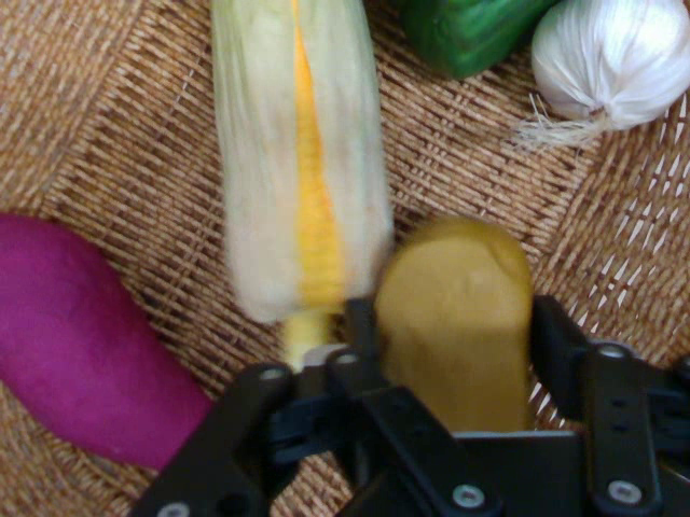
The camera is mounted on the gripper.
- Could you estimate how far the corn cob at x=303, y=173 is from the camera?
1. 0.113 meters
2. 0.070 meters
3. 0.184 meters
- 3.
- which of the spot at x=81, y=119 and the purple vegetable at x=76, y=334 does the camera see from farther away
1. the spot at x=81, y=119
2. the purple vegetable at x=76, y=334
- 1.
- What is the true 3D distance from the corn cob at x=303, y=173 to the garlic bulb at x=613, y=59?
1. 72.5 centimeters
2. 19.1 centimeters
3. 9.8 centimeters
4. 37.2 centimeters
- 3.
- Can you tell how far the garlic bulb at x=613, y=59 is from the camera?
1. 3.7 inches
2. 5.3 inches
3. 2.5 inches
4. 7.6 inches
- 4.
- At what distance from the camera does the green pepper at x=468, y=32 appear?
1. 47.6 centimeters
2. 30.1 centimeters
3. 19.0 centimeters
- 3.
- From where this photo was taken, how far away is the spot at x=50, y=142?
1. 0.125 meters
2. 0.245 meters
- 2.
